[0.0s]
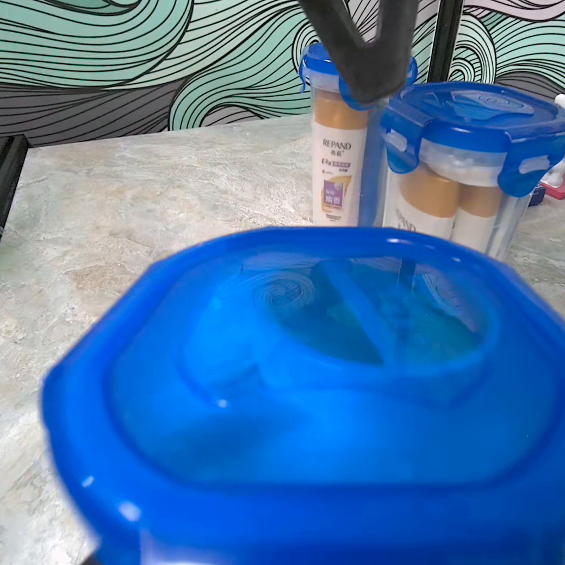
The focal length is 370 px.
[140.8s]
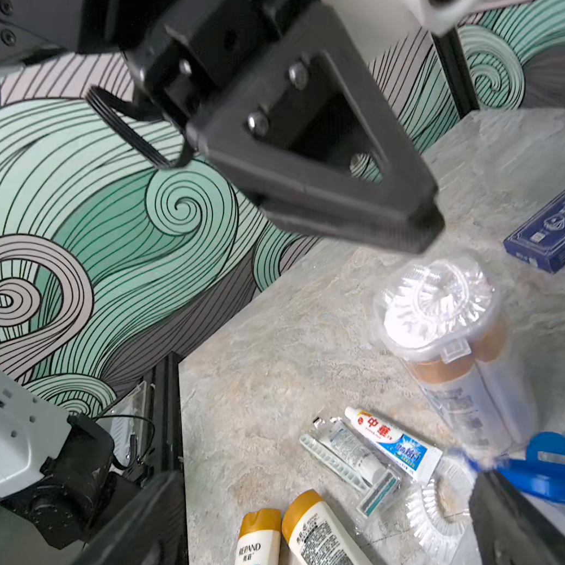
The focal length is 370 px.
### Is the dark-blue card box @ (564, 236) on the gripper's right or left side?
right

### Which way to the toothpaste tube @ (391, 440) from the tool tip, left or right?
right

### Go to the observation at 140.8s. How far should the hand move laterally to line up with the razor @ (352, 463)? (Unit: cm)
right by 2.8 cm

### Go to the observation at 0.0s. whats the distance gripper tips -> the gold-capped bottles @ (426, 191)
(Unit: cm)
14.8 cm

